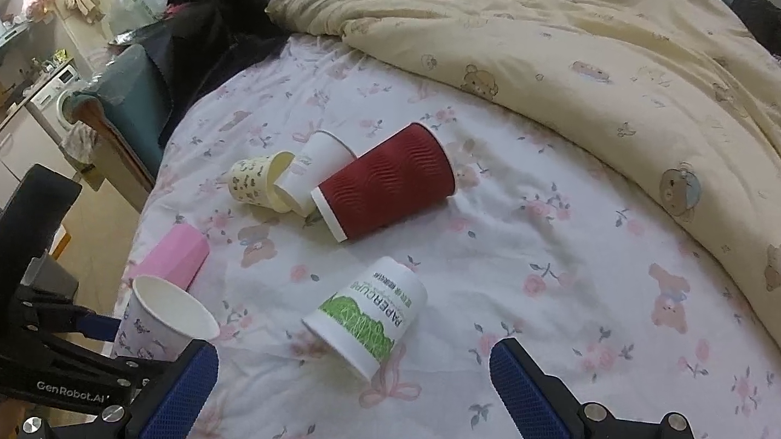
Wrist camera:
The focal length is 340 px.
Guess how far the green-printed white cup is from the lens.
a) 9.0 inches
b) 19.2 inches
c) 40.9 inches
Answer:
a)
How wide does the hand have to open to take the green-printed white cup?
a) 2.2 inches
b) 1.2 inches
c) 0.7 inches
d) 4.0 inches
Answer:
a)
How much is the distance from the green-printed white cup seen at [367, 316] to the cream duvet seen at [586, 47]?
a) 10.5 inches
b) 6.1 inches
c) 18.3 inches
d) 3.5 inches
Answer:
c)
Guess how far the cream duvet is from the lens.
a) 12.8 inches
b) 18.3 inches
Answer:
a)
